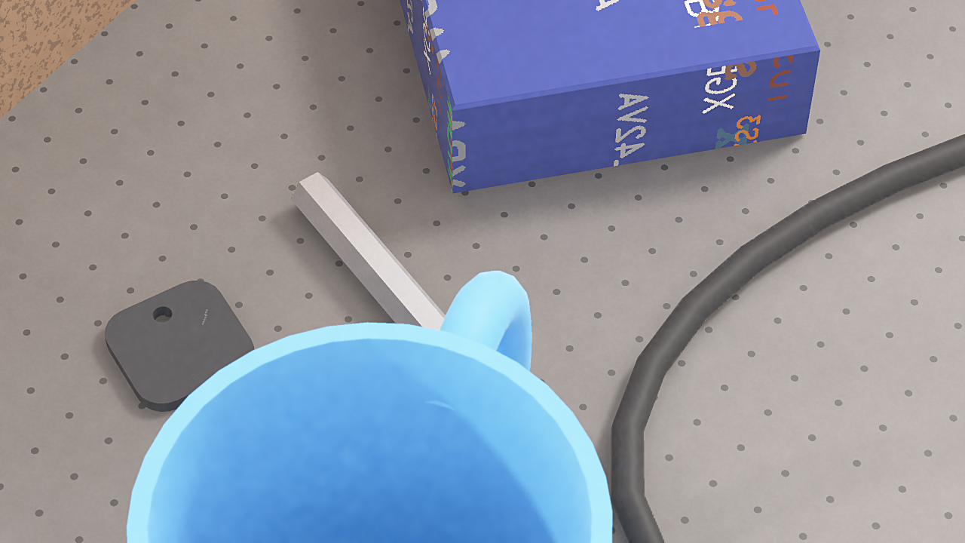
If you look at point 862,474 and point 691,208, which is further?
point 691,208

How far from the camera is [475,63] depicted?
1.674ft

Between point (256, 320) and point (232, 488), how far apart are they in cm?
11.2

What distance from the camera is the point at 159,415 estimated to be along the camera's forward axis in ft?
1.613

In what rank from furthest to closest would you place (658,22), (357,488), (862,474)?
(658,22), (862,474), (357,488)

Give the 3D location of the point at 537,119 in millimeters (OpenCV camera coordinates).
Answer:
(12, -32, 512)

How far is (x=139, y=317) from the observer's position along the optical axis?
0.503 metres

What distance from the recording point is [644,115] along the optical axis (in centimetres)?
51.8

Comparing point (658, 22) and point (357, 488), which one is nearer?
point (357, 488)

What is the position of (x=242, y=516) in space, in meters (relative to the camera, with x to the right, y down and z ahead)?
(-0.040, 0.040, 0.405)

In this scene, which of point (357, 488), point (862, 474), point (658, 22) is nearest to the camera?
point (357, 488)

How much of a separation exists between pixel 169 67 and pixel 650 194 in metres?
0.111

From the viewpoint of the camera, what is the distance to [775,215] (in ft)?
1.717

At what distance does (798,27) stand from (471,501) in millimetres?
154

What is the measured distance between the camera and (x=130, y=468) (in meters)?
0.484

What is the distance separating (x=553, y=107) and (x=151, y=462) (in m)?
0.169

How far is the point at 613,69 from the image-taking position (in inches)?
20.06

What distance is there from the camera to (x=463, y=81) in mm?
507

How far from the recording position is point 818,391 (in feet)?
1.628

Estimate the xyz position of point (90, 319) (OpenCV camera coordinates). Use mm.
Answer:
(-81, 10, 506)

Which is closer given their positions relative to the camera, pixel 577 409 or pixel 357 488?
pixel 357 488

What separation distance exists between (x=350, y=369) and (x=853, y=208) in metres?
0.167

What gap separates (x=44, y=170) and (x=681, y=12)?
0.460ft
